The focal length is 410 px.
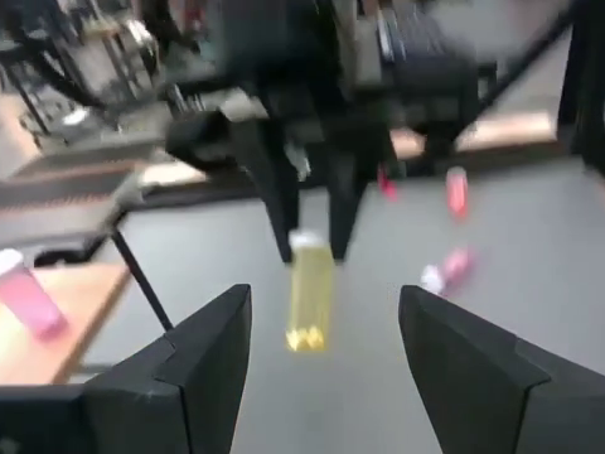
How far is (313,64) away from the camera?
0.217 metres

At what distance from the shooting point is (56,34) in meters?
3.663

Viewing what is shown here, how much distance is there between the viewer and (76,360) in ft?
0.865

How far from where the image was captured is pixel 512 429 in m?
0.062

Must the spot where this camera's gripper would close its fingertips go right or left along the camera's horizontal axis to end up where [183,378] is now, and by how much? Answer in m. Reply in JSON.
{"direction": "left", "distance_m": 0.024}

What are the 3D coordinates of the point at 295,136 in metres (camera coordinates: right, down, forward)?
(-0.005, -0.054, 0.247)

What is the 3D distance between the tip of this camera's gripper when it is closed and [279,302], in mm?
360

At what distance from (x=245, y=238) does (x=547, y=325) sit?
0.372m

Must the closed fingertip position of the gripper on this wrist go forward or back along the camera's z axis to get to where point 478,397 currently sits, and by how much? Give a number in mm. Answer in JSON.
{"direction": "back", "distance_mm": 39}

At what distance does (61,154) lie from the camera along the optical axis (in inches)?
142.22

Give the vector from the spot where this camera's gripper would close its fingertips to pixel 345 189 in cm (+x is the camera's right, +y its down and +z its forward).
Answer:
(1.7, -4.0, 11.4)

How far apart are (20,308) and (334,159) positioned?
224mm

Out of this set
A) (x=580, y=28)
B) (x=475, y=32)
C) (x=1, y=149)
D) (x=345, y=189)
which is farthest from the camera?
(x=1, y=149)

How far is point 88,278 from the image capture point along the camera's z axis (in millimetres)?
321

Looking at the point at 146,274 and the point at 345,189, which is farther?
the point at 146,274

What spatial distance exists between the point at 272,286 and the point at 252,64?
32.4cm

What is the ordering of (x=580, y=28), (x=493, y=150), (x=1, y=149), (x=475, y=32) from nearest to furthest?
(x=580, y=28)
(x=493, y=150)
(x=475, y=32)
(x=1, y=149)

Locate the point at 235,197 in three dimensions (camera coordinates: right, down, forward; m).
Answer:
(-0.112, -0.049, 0.672)

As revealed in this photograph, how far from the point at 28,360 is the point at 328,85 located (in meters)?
0.260

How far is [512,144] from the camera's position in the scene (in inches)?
23.87

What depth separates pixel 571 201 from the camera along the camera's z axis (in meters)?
0.498

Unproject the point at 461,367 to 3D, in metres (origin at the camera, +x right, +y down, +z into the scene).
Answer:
(0.029, 0.026, 0.075)

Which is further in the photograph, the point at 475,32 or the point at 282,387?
the point at 475,32

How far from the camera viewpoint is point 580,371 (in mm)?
63

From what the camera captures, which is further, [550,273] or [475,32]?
[475,32]

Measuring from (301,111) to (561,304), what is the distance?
0.317 m

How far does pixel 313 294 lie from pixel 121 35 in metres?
4.730
